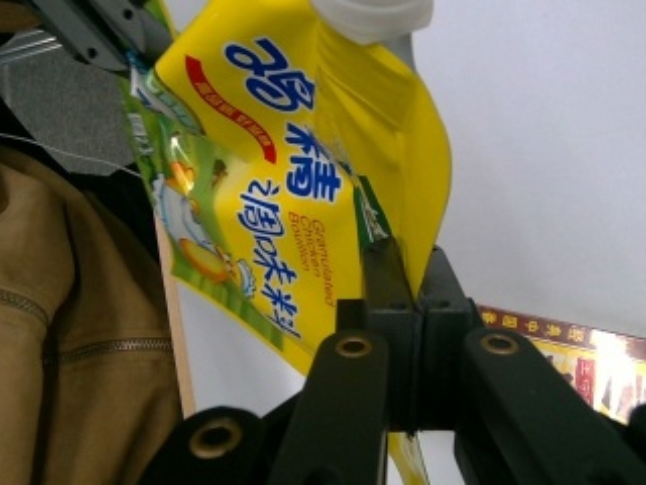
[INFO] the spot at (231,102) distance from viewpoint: 5.5 inches
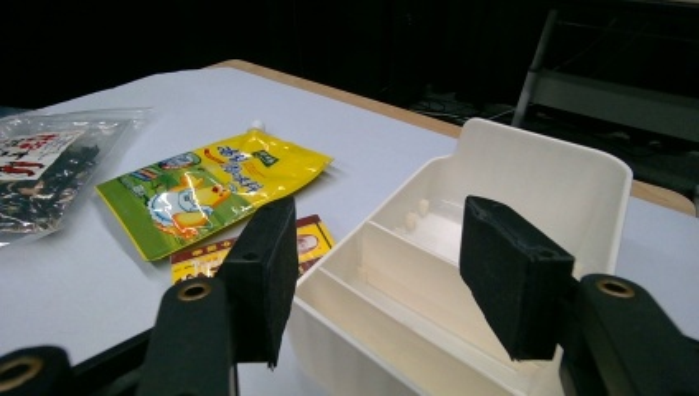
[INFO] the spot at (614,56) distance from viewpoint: 62.9 inches
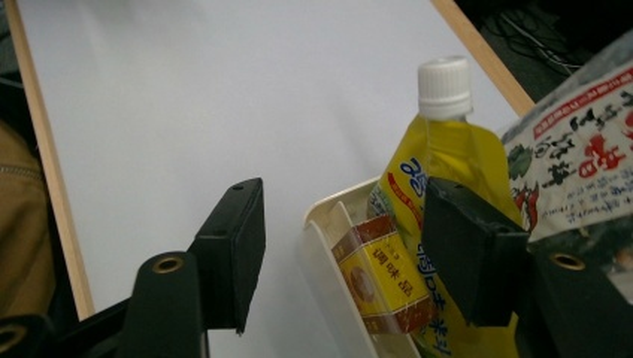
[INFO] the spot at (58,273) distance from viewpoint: 11.8 inches
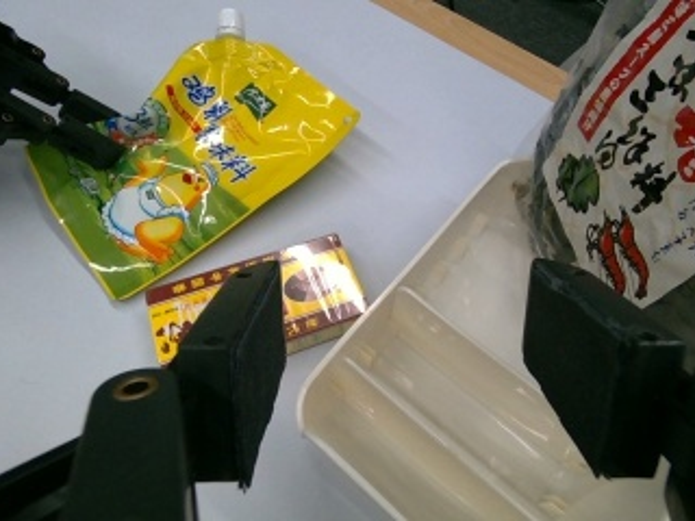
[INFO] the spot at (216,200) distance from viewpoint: 12.6 inches
